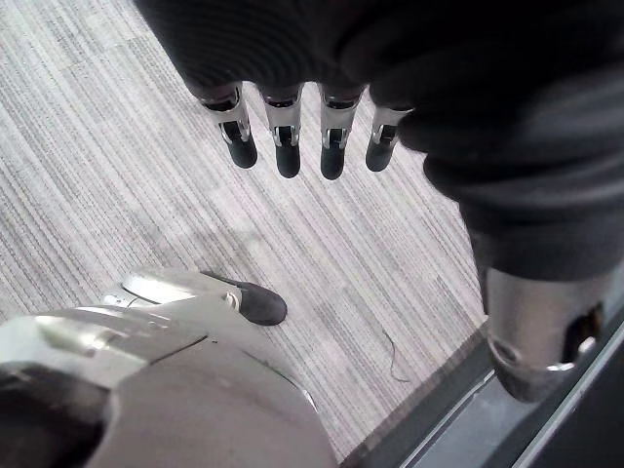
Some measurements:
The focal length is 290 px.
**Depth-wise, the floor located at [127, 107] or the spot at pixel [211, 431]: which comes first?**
the spot at pixel [211, 431]

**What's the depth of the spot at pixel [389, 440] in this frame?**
~21.7 inches

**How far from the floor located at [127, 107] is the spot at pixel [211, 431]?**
~24.7 inches

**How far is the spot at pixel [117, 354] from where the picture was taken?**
~4.4 inches

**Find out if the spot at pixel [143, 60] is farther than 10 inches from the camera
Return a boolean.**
true

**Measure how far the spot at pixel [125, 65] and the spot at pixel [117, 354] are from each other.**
~25.1 inches

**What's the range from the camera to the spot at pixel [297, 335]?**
~22.3 inches

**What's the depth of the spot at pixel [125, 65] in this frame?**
~21.5 inches

